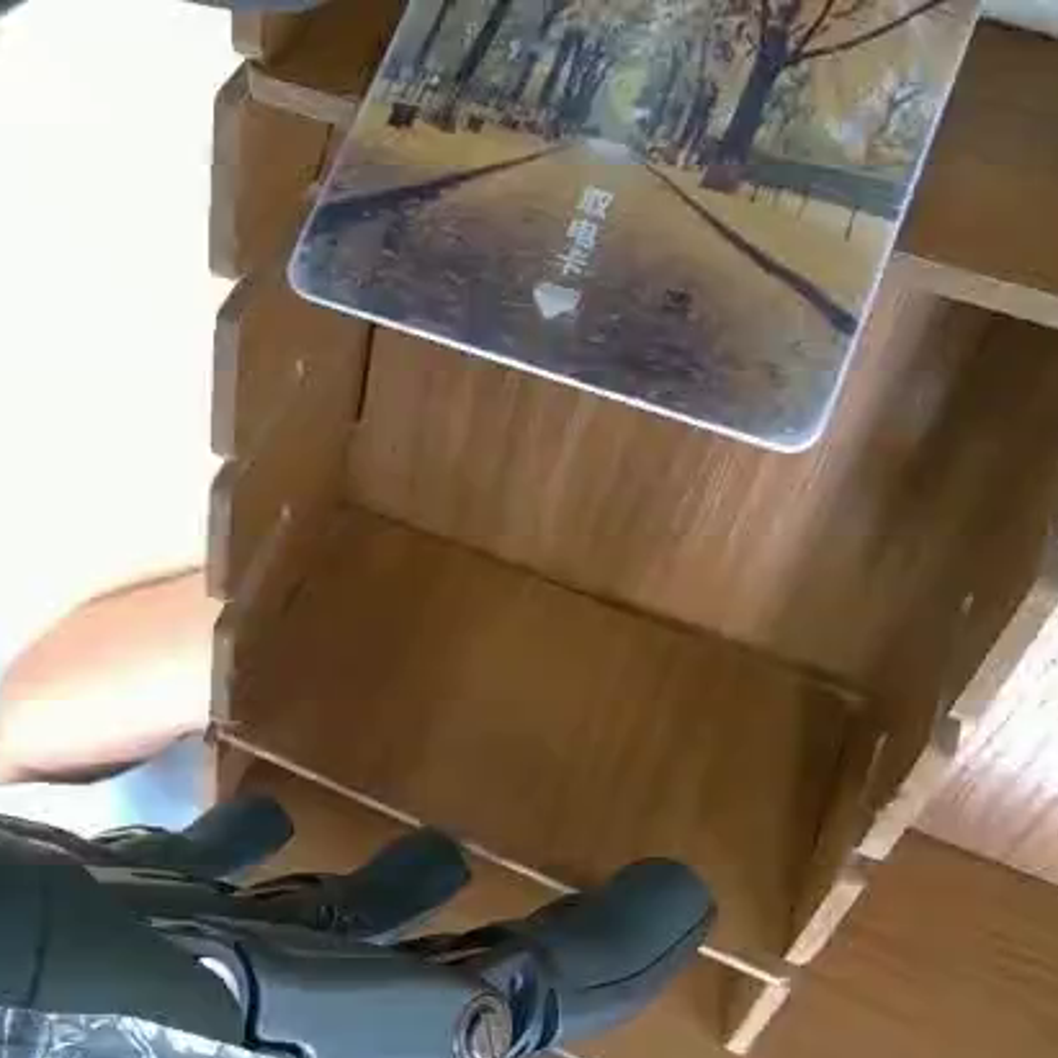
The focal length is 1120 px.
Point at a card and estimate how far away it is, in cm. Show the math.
Position in the image: (639, 178)
Edges: (379, 66), (893, 233)
Apparent size = √((893 - 379)² + (233 - 66)²) = 540 px
True size ≈ 6.1 cm
Depth = focal length × true size / apparent size = 1120 × 6.1 / 540 = 12.7 cm
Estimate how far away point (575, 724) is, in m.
0.196
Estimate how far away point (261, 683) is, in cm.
20.3
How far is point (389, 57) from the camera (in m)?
0.132
